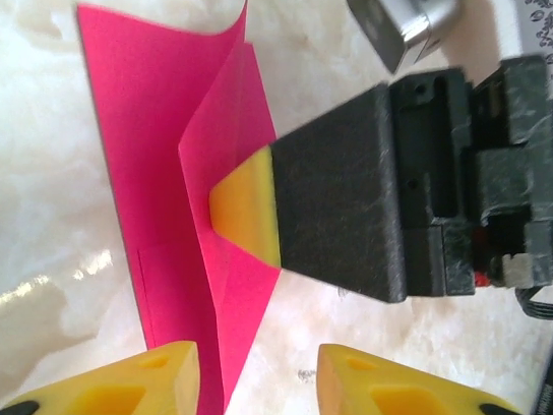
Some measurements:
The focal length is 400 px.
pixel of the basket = Not in this picture.
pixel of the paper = (162, 172)
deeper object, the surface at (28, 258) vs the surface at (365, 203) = surface at (28, 258)
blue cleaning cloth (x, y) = Not visible.
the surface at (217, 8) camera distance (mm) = 206
